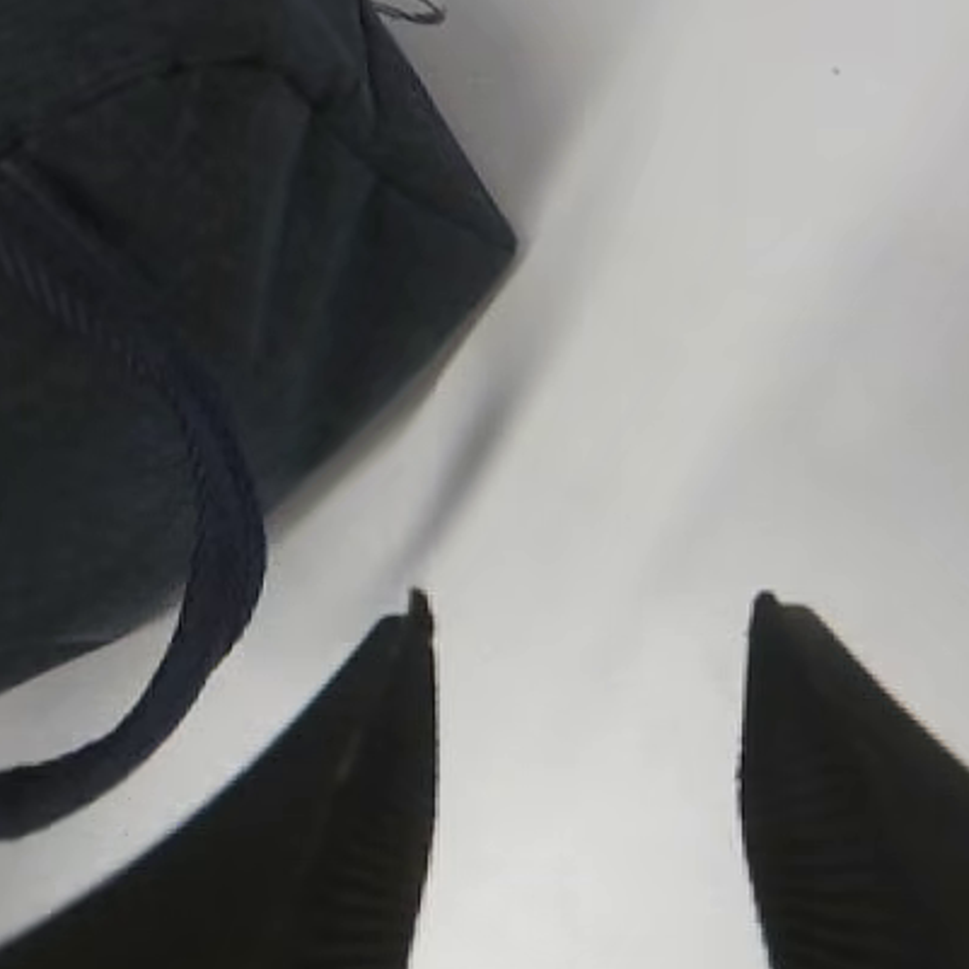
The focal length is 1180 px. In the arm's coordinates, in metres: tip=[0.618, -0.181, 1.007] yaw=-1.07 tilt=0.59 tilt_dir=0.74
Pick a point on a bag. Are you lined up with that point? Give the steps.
Bag: at (64, 271)
Where the gripper would land: (695, 646)
Gap right in the image ≈ -0.105 m
Gap up in the image ≈ 0.071 m
Image right, in the arm's axes = (cos(yaw), sin(yaw)) = (cos(-1.07), sin(-1.07)) = (0.480, -0.877)
Image up, in the arm's axes = (-sin(yaw), cos(yaw)) = (0.877, 0.480)
Move = gap right × image right + gap up × image up = -0.105 × (0.480, -0.877) + 0.071 × (0.877, 0.480) = (0.012, 0.126) m
Goal = tip + move = (0.618, -0.181) + (0.012, 0.126) = (0.630, -0.055) m
Distance to move = √(0.012² + 0.126²) = 0.127 m
Lined up (within 0.02 m)? 0.127 ≥ 0.02, so no
